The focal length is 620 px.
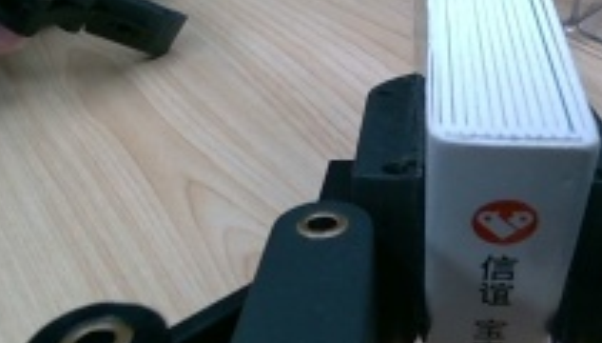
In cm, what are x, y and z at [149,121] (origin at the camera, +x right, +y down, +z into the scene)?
(-6.2, -2.2, 27.8)

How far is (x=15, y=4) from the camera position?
268 mm

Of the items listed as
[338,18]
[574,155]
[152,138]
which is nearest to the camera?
[574,155]

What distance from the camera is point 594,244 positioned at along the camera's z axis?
0.242 feet

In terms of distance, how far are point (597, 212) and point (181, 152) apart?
20.5 cm

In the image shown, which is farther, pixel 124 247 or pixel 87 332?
pixel 124 247

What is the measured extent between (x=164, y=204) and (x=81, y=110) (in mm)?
78

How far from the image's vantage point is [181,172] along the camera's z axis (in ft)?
0.825

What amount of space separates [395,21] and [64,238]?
0.178 metres

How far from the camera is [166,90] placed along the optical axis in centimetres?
29.3

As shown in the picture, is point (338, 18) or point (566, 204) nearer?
point (566, 204)

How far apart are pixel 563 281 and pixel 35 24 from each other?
24.8 cm

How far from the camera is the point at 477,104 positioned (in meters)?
0.065

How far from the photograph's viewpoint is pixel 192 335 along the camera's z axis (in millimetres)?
70

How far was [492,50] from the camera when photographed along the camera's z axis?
0.072 metres

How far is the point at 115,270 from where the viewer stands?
221 mm

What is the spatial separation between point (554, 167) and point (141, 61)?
0.275 metres

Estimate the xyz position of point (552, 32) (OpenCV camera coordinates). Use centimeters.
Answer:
(3.2, -1.7, 7.3)

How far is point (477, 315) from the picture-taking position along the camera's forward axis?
0.077m

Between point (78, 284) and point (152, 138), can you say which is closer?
point (78, 284)

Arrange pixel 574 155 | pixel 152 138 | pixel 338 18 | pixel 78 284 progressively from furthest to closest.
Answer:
pixel 338 18 → pixel 152 138 → pixel 78 284 → pixel 574 155

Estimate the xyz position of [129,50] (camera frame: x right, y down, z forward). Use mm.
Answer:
(-82, -61, 322)

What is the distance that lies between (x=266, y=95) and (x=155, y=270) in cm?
9.5
